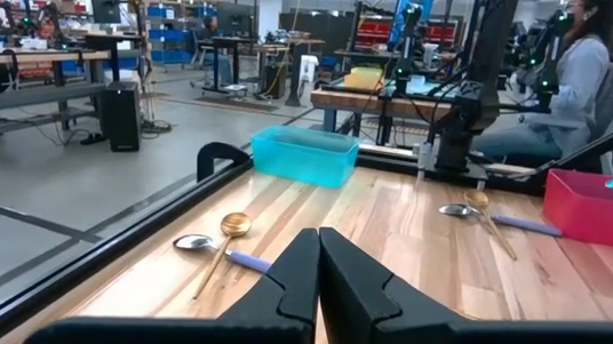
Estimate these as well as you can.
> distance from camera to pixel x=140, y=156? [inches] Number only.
127.9
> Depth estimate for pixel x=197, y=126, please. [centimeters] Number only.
426.0
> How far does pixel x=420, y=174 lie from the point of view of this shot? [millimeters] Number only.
729
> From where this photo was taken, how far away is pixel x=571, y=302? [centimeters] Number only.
40.0
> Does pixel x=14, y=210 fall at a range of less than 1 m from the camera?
no
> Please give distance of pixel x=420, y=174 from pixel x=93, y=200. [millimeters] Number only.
2314
